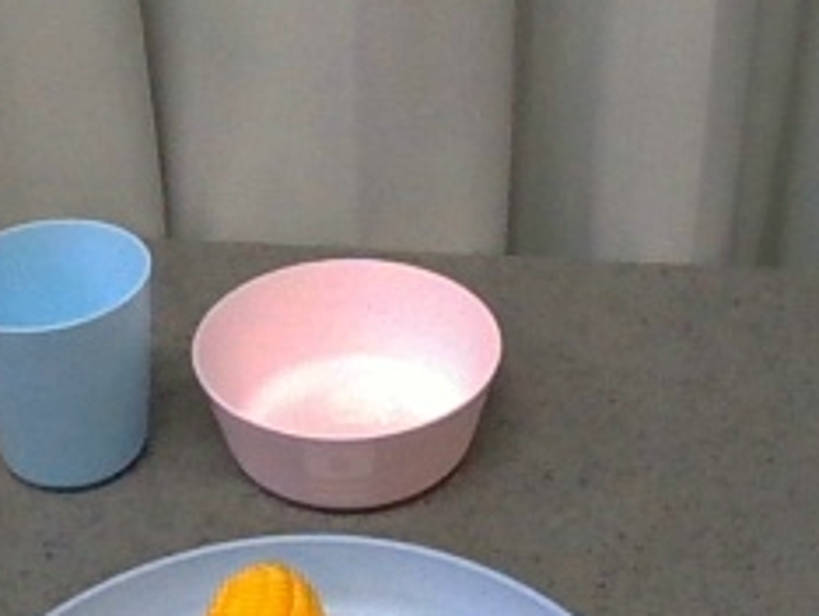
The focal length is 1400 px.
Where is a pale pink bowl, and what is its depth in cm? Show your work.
Pixel: (344, 372)
Opposite edges: (201, 385), (488, 385)
Span in pixels = 488 - 201 = 287 px
Actual span ≈ 11.1 cm
Distance from the camera = focal length * actual span / span in pixels = 1400 * 11.1 / 287 = 54.1 cm
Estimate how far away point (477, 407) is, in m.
0.52
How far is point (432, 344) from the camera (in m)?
0.58
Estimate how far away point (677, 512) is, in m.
0.52
